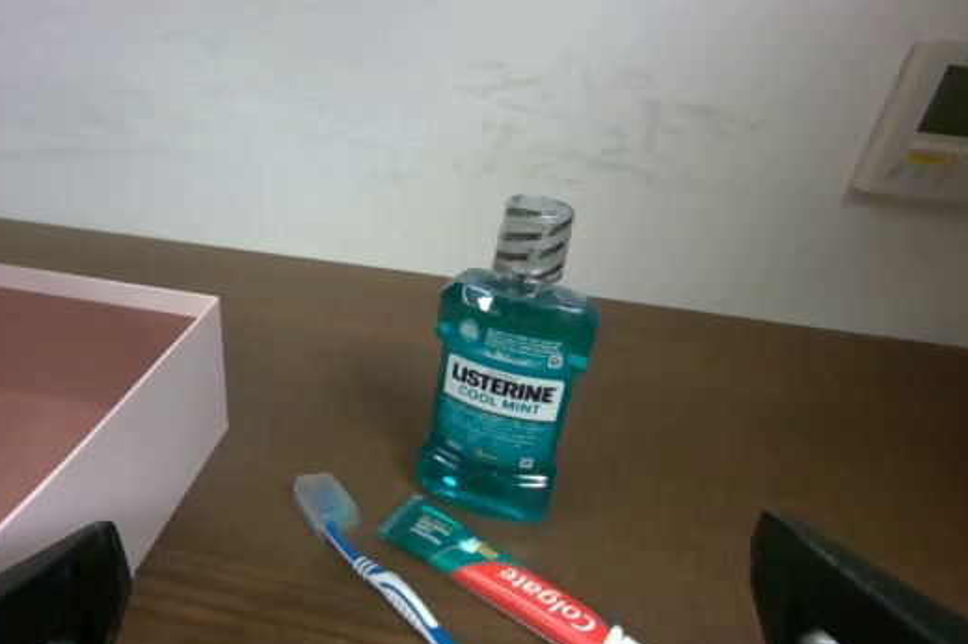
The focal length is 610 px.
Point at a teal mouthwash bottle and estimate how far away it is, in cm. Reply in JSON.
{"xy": [516, 328], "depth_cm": 27.9}
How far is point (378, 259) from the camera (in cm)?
63.3
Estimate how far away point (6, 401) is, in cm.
38.4
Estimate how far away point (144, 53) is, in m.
0.560
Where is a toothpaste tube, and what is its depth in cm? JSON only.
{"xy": [591, 631], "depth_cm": 25.8}
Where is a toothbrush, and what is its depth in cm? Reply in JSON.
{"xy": [321, 496], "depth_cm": 32.9}
